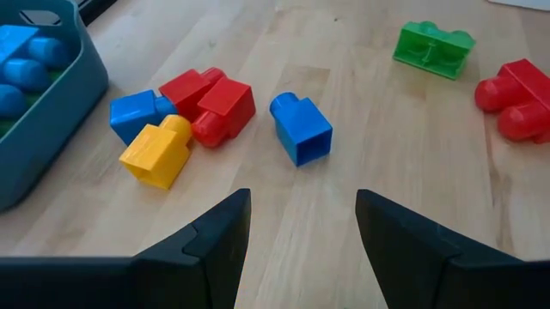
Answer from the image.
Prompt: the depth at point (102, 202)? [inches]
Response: approximately 8.8 inches

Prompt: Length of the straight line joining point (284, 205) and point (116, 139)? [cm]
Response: approximately 17.5 centimetres

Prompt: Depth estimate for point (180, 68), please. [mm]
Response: approximately 313 millimetres

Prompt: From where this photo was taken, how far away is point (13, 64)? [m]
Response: approximately 0.235 metres

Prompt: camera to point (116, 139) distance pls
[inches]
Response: approximately 10.3 inches

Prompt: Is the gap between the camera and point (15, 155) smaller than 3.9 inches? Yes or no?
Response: no

